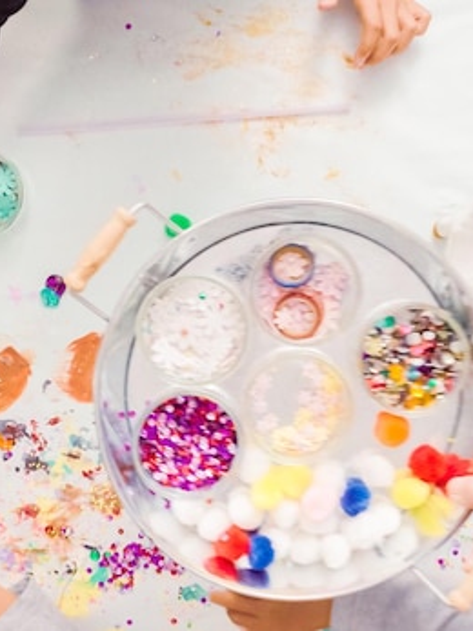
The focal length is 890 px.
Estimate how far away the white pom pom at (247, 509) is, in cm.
73.9
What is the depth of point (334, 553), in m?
0.728
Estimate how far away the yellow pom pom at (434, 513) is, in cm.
70.6
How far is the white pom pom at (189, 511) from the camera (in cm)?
74.7
